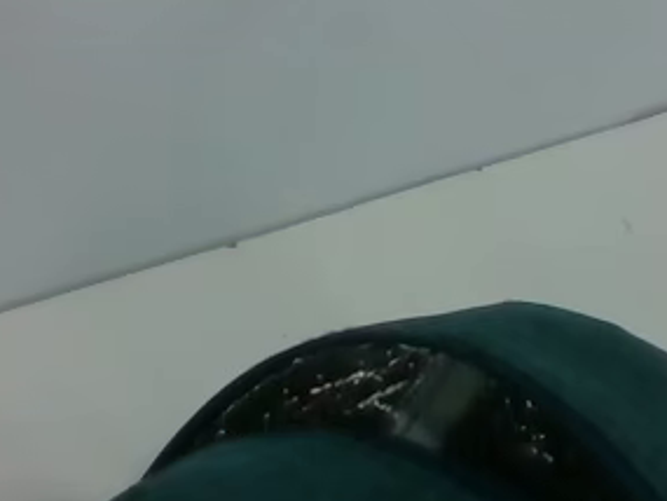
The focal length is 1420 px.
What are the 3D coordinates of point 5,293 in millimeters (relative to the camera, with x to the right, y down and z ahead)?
(-98, 13, 425)

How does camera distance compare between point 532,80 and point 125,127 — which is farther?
point 532,80

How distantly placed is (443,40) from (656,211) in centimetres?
17.9

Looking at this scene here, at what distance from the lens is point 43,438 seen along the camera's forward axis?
409mm

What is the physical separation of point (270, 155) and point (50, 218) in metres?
0.081

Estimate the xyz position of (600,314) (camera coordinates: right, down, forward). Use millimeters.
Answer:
(102, 25, 546)

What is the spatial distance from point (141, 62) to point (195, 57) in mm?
18

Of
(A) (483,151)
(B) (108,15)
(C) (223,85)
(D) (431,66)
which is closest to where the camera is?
(B) (108,15)

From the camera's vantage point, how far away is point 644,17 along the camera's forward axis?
0.557 m

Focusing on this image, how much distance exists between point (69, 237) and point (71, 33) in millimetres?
90

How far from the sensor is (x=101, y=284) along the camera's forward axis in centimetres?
45.6

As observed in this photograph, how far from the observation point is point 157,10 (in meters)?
0.362

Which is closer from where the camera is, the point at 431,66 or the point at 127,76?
the point at 127,76

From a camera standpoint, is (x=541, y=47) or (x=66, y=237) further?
(x=541, y=47)

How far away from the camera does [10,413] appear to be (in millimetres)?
410

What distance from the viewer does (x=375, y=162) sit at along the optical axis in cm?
51.1

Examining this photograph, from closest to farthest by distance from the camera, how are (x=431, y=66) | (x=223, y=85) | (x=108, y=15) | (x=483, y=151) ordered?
(x=108, y=15)
(x=223, y=85)
(x=431, y=66)
(x=483, y=151)

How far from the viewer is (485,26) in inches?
18.87

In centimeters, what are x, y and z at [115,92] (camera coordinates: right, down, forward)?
(-5.7, -4.1, 37.8)

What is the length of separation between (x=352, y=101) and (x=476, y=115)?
0.085m

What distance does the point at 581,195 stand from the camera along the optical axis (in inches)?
23.34

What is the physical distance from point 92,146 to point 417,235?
174mm

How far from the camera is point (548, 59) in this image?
0.531m
